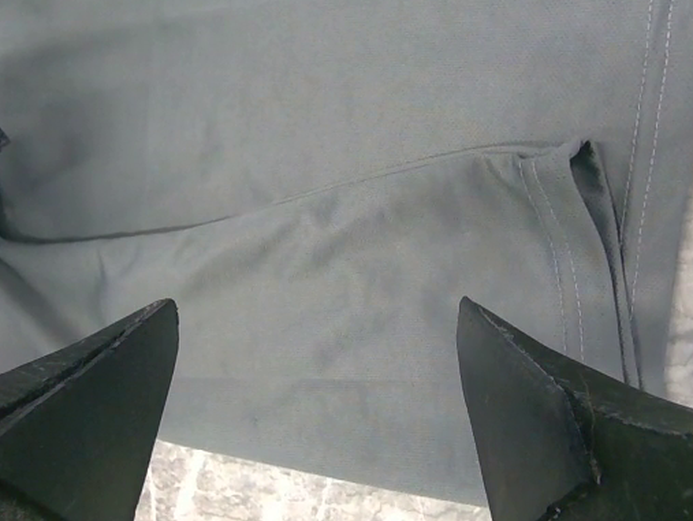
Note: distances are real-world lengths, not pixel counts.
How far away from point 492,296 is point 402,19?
126 mm

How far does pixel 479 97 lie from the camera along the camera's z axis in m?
0.222

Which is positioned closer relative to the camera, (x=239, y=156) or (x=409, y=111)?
(x=409, y=111)

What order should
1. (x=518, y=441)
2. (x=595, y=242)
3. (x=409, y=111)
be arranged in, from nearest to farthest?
1. (x=518, y=441)
2. (x=595, y=242)
3. (x=409, y=111)

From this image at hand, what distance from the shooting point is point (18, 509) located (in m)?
0.075

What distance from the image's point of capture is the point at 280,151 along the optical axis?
0.263 m

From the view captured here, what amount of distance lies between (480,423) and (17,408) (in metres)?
0.093

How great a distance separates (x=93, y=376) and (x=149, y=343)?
2.9 cm

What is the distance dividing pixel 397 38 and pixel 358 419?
0.570 feet

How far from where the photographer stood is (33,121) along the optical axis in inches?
13.34

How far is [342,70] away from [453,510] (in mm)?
203

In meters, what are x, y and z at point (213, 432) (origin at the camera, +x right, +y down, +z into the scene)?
(-0.072, 0.093, 0.291)

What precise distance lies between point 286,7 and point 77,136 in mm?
158

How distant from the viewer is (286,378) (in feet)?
0.884

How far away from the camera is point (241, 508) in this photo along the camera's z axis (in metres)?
0.286

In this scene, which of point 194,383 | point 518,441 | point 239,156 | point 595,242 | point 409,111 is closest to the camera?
point 518,441

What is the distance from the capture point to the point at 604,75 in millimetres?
202

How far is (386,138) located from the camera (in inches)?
9.46

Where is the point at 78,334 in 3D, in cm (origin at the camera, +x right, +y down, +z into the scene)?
(-16.8, 4.6, 33.2)

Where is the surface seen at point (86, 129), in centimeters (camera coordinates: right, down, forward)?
(-15.8, -8.0, 31.9)

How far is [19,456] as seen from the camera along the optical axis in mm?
75

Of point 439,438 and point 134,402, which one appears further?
point 439,438

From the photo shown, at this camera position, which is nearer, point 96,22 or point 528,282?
point 528,282
